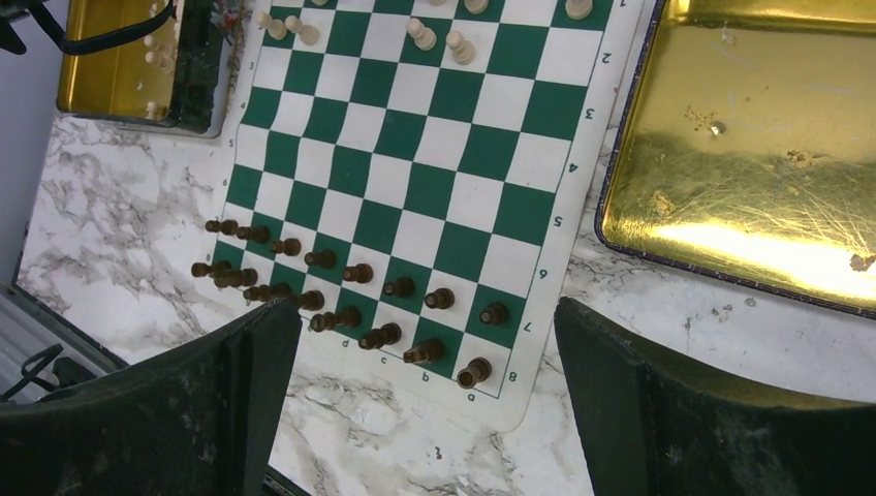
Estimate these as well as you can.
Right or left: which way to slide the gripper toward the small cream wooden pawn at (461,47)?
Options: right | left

right

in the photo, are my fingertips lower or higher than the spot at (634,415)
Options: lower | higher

higher

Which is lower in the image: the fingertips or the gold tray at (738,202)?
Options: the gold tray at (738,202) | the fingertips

the fingertips

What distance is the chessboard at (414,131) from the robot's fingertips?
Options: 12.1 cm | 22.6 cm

22.6 cm

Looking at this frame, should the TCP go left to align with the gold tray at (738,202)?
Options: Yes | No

No

